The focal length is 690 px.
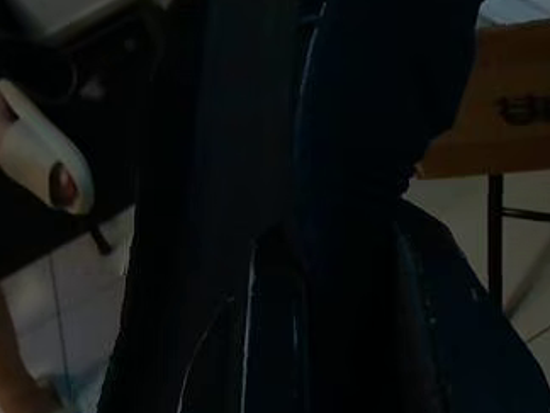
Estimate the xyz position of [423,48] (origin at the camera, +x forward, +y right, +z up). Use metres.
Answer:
(0.094, 0.021, 0.022)

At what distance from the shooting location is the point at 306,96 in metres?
0.085

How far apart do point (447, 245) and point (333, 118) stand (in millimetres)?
21

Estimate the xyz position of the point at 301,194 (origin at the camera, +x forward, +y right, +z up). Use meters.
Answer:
(0.084, 0.003, 0.002)

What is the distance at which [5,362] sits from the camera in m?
1.078

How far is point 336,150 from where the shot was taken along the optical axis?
8.6 centimetres

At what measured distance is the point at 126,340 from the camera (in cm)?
15.0

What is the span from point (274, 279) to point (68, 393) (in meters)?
1.189

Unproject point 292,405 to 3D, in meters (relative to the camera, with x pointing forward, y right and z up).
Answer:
(0.069, 0.002, -0.019)

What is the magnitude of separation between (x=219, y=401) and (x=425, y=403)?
0.069ft

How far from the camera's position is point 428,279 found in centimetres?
7.8

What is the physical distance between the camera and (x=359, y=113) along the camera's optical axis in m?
0.088

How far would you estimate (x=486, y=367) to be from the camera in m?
0.072

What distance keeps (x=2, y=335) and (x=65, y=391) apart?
0.176 m

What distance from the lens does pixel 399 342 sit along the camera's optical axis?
80 millimetres

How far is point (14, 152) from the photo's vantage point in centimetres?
89.7
